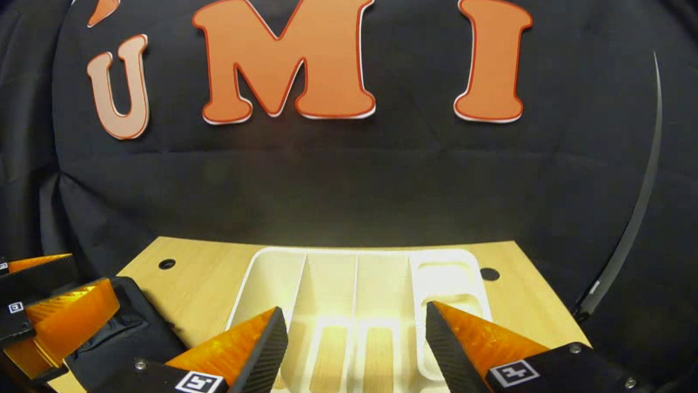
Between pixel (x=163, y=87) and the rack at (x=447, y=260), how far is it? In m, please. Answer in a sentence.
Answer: Pixel (x=163, y=87) lies at a distance from the rack at (x=447, y=260) of about 0.646 metres.
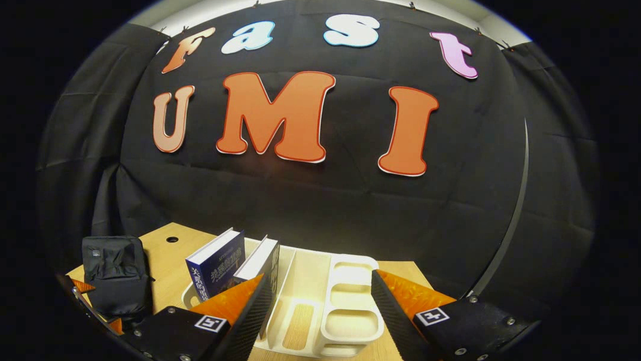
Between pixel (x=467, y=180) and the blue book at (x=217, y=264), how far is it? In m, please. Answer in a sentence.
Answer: Pixel (x=467, y=180) lies at a distance from the blue book at (x=217, y=264) of about 0.782 metres.
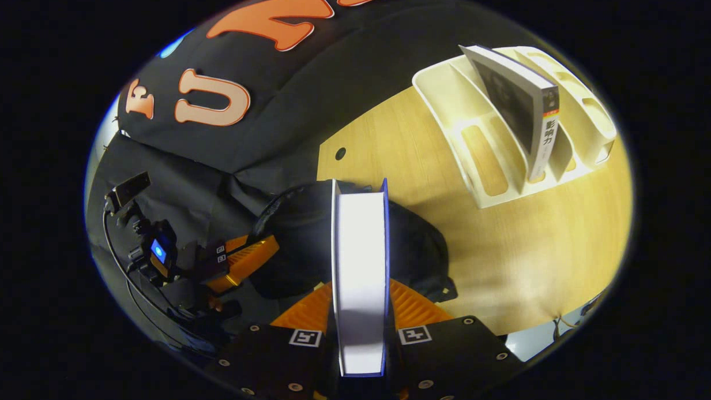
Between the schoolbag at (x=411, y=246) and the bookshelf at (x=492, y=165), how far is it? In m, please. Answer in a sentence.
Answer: The schoolbag at (x=411, y=246) lies at a distance from the bookshelf at (x=492, y=165) of about 0.248 metres.
